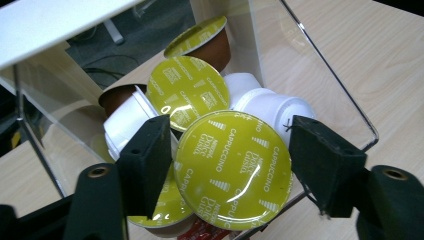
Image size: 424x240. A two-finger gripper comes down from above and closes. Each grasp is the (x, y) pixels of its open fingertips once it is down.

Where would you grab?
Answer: [[307, 58], [359, 176]]

